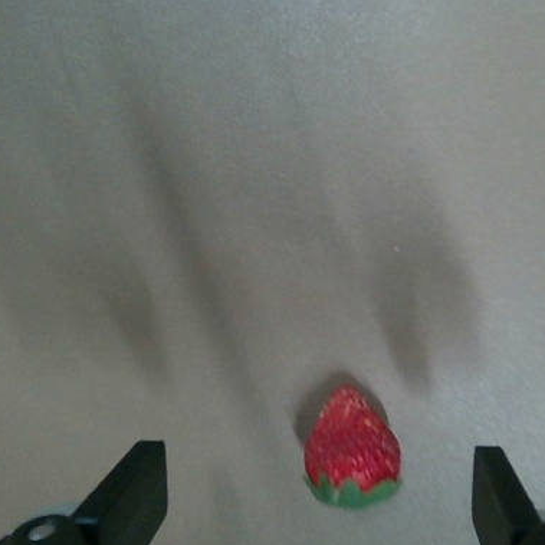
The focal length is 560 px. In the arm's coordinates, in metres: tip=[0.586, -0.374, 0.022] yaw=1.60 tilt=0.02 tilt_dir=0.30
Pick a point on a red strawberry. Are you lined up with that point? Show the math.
Red strawberry: at (353, 449)
Going straight down, the gripper lands at: (322, 460)
Gap right in the picture: about 0.010 m
Gap up in the picture: about 0.004 m
Picture right, in the arm's axes = (cos(yaw), sin(yaw)) = (cos(1.60), sin(1.60)) = (-0.029, 1.000)
Picture up, in the arm's axes = (-sin(yaw), cos(yaw)) = (-1.000, -0.029)
Move = gap right * picture right + gap up * picture up = 0.010 * (-0.029, 1.000) + 0.004 * (-1.000, -0.029) = (-0.004, 0.010) m
Target = tip + move = (0.586, -0.374) + (-0.004, 0.010) = (0.582, -0.364) m
Distance to move = sqrt((-0.004)^2 + 0.010^2) = 0.011 m
Lined up (within 0.02 m)? 0.011 < 0.02, so yes
